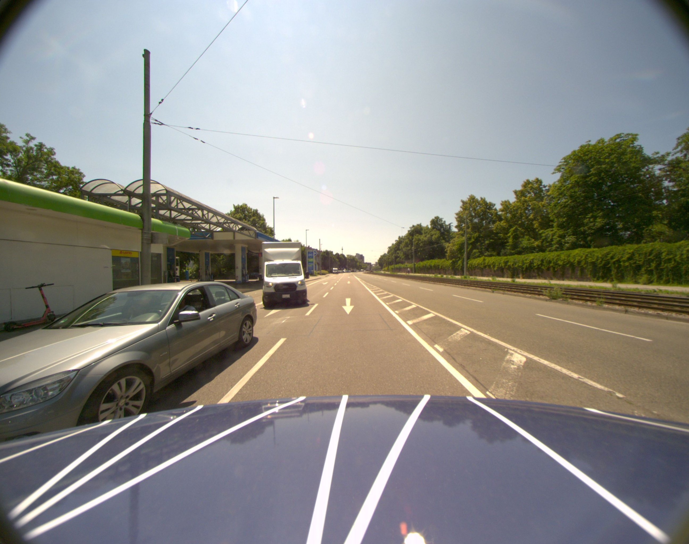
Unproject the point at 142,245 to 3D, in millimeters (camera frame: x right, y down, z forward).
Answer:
(-8564, -1228, 10162)

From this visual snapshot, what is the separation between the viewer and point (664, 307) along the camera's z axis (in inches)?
369

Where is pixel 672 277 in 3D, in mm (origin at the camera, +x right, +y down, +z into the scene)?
(21396, 161, 15844)

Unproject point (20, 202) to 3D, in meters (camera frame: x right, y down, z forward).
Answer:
(-8.65, -1.92, 6.43)

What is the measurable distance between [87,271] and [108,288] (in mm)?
1010

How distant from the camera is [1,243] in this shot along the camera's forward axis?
6.87 metres

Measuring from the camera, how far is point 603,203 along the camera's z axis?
22864 millimetres

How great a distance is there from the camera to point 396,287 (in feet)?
72.0

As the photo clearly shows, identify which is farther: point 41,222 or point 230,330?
point 41,222

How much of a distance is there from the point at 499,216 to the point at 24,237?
51.9 meters

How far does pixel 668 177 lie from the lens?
65.5 feet

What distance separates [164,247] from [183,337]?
30.9ft

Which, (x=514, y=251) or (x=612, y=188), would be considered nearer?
(x=612, y=188)

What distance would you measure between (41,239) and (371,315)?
36.3 feet

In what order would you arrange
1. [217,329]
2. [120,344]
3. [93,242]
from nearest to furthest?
[120,344] → [217,329] → [93,242]

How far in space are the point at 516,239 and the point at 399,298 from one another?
29.5 m

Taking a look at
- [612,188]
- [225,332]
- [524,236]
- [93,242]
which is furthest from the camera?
[524,236]

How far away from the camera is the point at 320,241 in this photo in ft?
239

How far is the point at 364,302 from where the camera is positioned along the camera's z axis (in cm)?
1207

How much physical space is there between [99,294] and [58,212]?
12.0 ft

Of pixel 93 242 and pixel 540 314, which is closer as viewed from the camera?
pixel 540 314

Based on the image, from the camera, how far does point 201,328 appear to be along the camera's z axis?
11.9 ft

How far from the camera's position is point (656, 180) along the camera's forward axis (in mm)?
21222
